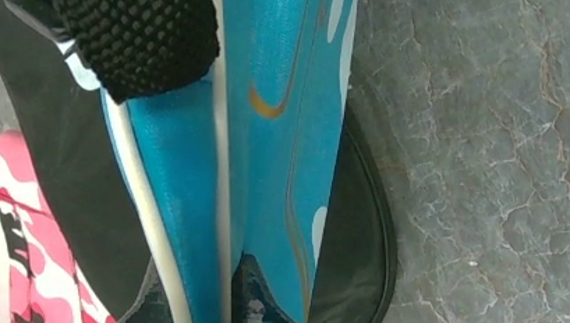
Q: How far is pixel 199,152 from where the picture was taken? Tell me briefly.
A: Estimated at 10.4 centimeters.
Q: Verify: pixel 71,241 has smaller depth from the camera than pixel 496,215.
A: No
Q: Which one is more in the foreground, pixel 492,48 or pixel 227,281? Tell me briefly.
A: Pixel 227,281 is nearer the lens.
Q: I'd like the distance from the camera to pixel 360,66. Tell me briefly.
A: Its depth is about 33.7 centimeters.
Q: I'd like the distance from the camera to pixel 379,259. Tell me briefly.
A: 32.9 centimeters or so.
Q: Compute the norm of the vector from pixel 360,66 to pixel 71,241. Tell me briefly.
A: Around 23.9 centimeters, point to point.
